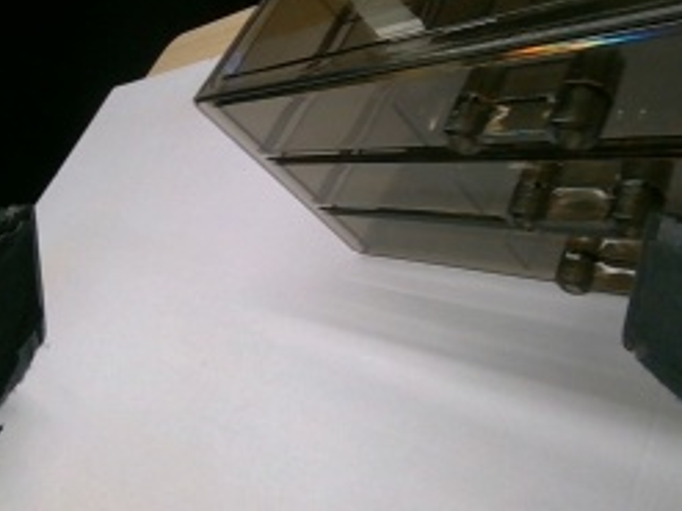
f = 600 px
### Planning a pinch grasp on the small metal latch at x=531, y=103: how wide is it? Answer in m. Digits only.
0.016

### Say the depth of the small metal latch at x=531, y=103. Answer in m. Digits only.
0.127

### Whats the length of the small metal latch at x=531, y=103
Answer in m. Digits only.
0.032

